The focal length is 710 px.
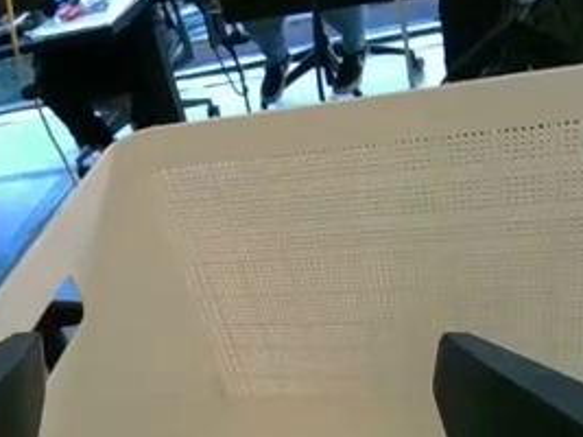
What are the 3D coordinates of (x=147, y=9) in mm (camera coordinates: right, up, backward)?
(-414, 598, -2008)

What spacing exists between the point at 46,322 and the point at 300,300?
0.585ft

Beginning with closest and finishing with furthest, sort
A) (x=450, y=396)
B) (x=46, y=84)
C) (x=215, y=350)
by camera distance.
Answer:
(x=450, y=396)
(x=215, y=350)
(x=46, y=84)

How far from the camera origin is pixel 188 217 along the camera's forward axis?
44.0 centimetres

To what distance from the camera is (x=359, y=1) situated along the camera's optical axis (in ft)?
3.06

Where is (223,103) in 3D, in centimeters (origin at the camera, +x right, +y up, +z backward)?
(-28.0, 46.2, -287.6)

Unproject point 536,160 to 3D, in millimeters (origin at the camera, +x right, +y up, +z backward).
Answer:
(122, 29, -391)

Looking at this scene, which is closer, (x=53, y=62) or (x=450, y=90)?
(x=450, y=90)

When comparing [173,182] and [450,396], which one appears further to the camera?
[173,182]

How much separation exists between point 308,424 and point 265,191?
17.1 cm

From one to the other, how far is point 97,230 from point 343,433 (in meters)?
0.22

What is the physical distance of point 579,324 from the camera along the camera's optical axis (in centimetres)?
43.4

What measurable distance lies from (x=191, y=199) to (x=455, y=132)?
0.15 metres

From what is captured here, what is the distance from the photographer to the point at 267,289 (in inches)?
18.17

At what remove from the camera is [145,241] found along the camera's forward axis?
423 mm

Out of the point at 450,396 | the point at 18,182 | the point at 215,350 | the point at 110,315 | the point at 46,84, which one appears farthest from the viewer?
the point at 18,182

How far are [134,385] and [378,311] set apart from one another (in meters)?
0.16

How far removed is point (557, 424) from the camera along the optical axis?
82 millimetres

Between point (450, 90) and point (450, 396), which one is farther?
point (450, 90)

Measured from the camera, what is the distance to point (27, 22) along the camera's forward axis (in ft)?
6.33

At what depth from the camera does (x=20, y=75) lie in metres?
1.98

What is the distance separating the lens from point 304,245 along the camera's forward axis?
440 millimetres

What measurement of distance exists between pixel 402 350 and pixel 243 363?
0.359ft
